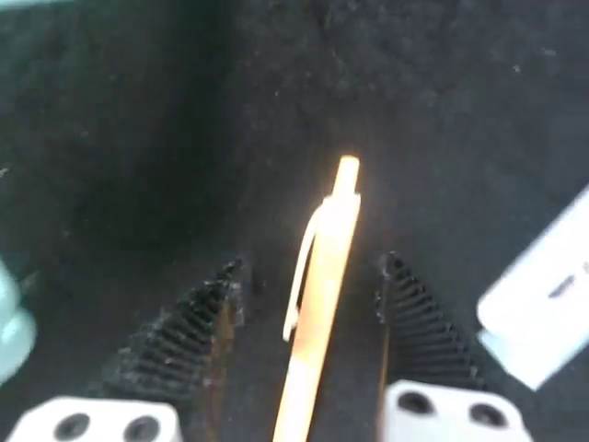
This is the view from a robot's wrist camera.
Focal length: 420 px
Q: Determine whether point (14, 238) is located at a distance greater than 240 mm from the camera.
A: No
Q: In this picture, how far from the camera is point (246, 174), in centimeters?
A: 12.4 cm
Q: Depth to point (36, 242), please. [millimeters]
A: 129 mm
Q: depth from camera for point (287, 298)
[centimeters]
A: 13.8 cm
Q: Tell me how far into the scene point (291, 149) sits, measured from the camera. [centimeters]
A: 12.2 cm
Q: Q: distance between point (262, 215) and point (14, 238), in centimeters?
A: 7.6 cm
